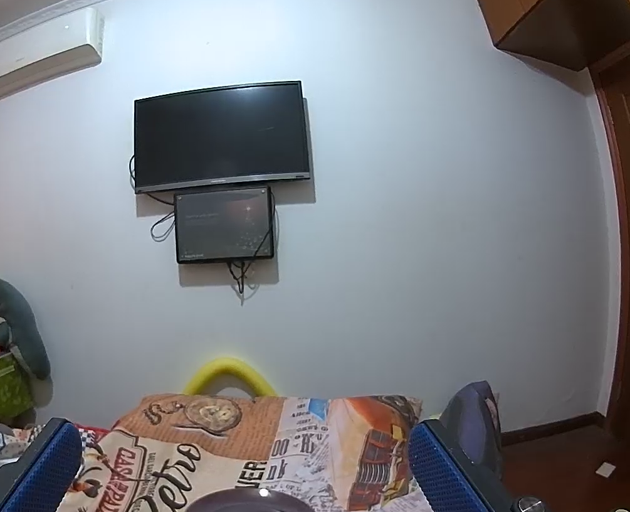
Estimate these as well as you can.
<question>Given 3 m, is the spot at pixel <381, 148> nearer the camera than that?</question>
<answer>yes</answer>
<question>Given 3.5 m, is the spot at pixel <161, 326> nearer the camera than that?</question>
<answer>yes</answer>
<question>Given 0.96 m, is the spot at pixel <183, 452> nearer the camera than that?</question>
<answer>yes</answer>
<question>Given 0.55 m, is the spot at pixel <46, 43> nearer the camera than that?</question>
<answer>no</answer>
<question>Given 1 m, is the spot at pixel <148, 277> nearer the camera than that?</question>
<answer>no</answer>
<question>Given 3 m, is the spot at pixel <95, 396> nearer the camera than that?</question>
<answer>yes</answer>
